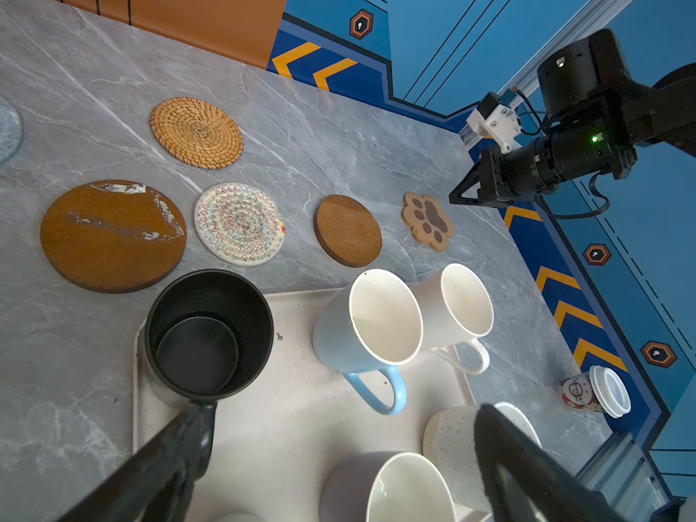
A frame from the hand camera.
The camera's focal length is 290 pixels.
Input: What's the camera's distance to the black cup located at [208, 334] (inches)?
Output: 10.8 inches
Input: Work out which of the surface at [424, 24] and the surface at [31, 346] is closer to the camera.
Output: the surface at [31, 346]
Input: Given the surface at [32, 375] and the surface at [229, 111], return the one closer to the camera.
Output: the surface at [32, 375]
Input: From where this photo was taken, how far away is the surface at [512, 124] (inches)?
Output: 15.9 inches
Input: Tell me the distance from the camera to the surface at [193, 380]. Measure in inches.
Output: 10.0 inches
